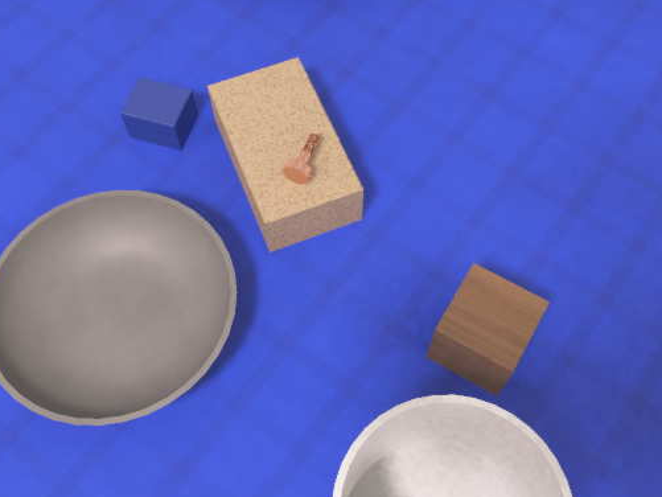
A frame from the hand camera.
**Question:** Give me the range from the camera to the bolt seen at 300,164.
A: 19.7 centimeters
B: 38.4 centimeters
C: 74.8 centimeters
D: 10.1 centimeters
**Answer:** B

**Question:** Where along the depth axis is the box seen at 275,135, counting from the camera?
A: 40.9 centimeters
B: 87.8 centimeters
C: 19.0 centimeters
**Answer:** A

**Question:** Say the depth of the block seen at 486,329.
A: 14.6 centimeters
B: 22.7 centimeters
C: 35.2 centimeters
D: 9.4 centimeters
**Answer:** C

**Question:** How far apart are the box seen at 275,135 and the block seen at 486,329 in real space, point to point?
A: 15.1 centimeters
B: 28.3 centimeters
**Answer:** A

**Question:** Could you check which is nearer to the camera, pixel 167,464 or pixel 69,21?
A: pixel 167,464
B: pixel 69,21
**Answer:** A

